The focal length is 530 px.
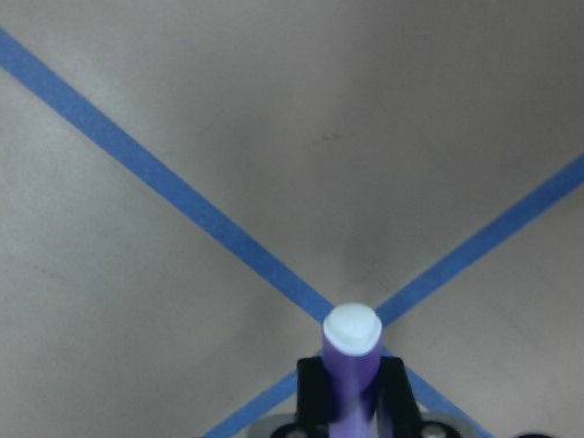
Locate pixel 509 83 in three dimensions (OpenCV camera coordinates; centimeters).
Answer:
(6.9, -4.3, 16.5)

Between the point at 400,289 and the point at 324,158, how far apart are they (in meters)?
0.06

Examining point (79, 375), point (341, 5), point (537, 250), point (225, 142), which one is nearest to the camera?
point (341, 5)

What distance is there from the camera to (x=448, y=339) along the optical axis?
8.60 inches

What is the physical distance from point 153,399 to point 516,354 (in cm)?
15.6

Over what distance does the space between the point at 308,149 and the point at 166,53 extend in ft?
0.18

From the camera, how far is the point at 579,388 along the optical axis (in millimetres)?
232

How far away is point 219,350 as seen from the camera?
0.727 ft

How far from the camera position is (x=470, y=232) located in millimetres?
193

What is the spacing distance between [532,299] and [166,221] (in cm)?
14.4

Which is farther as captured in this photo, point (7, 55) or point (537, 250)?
point (537, 250)

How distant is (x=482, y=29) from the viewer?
15.7 centimetres

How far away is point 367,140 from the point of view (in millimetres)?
175

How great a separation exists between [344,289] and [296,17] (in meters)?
0.10

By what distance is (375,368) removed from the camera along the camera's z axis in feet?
0.48

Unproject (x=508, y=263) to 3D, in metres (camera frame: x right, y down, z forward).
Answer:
(0.082, 0.017, 0.199)

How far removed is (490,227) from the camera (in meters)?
0.19

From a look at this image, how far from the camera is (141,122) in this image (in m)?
0.17

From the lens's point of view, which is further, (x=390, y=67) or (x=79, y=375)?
(x=79, y=375)

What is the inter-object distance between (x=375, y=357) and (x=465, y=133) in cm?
8.0

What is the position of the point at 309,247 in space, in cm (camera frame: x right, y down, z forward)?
(0.6, 1.0, 19.6)

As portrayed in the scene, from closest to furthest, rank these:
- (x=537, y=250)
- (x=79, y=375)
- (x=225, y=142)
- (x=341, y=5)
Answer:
(x=341, y=5), (x=225, y=142), (x=537, y=250), (x=79, y=375)
